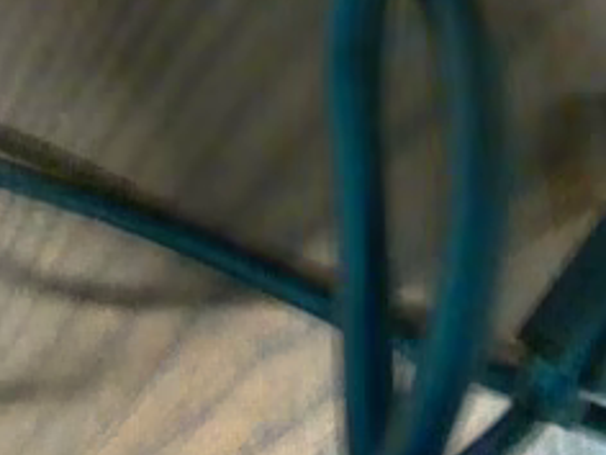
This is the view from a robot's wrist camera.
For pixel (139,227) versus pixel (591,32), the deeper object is pixel (139,227).
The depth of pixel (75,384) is 6 in.
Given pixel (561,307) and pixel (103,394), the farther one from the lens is pixel (103,394).
